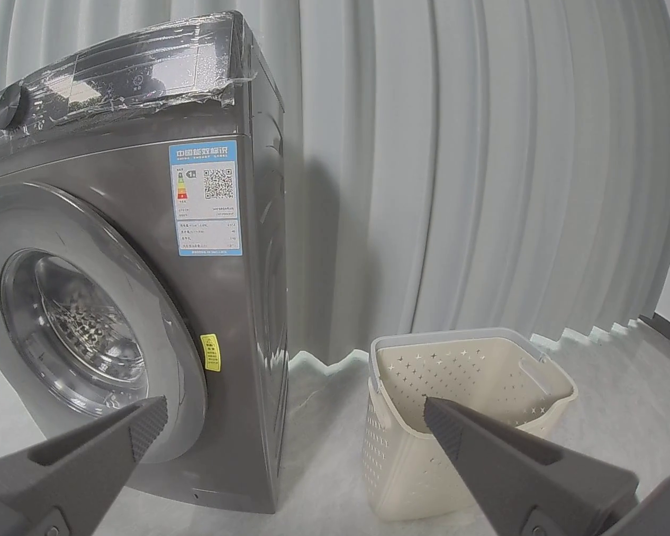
Question: Estimate depth: the spot at x=63, y=77. In centimetres, please.
Answer: 16.4 cm.

Question: What's nearer the camera in this picture, the spot at x=325, y=327 or the spot at x=256, y=20?
Answer: The spot at x=256, y=20.

Question: Find the distance between the spot at x=302, y=425 and the camera. In centimetres, please.
Answer: 72.9 cm.

Question: I'd like the distance from the camera to the spot at x=232, y=92. In centimetres, please.
Answer: 19.8 cm.

Question: Estimate, in the real 3D scene, the distance from the spot at x=256, y=20 to the spot at x=189, y=137. In centimetres, please.
Answer: 65.2 cm.

Question: I need the actual distance from the spot at x=302, y=425 to the spot at x=325, y=327, not the on-screen one. In centimetres, please.
Answer: 32.7 cm.

Question: From this vantage point, how far off is the spot at x=189, y=137, in centimetres?
Answer: 21.1 cm.

